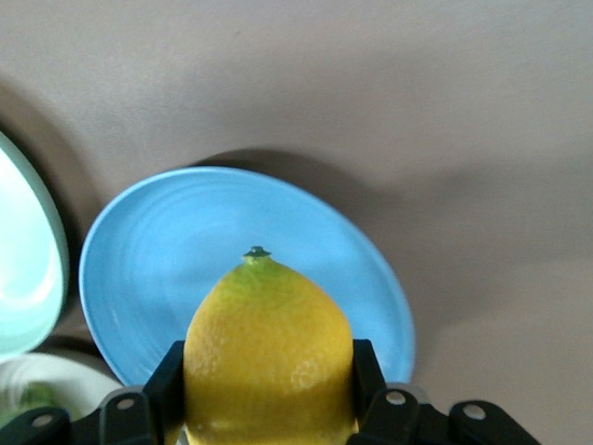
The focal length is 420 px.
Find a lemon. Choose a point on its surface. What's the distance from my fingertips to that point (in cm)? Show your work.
Where the fingertips would meet: pixel (272, 355), depth: about 16.4 cm
Lemon: pixel (266, 353), depth: about 12.8 cm
Forward = object depth - fingertip depth = 12.8 - 16.4 = -3.6 cm
Right of the fingertips: about 0.1 cm
Down from the fingertips: about -1.4 cm
Straight-line distance = sqrt(forward^2 + right^2 + down^2) = sqrt((-3.6)^2 + 0.1^2 + (-1.4)^2) = 3.9 cm
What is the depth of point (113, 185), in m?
0.263
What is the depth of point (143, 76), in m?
0.230
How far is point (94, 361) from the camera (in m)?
0.319
